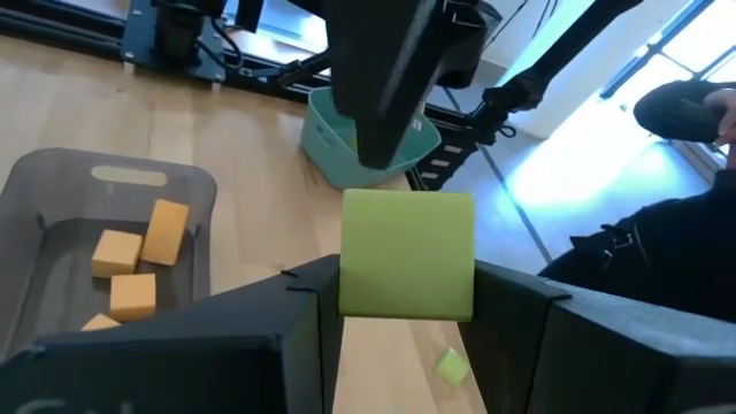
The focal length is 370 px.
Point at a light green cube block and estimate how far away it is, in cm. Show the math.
Location: (407, 253)
Edge pixels: (340, 251), (474, 257)
Size in the image = sqrt((474 - 340)^2 + (257 - 251)^2) = 134 px
True size: about 3.5 cm
Distance = focal length * true size / size in the image = 370 * 3.5 / 134 = 9.7 cm
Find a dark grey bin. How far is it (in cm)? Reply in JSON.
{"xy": [69, 197], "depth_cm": 33.2}
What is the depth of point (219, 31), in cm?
60.2
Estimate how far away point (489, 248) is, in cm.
204.4
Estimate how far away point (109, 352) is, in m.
0.038
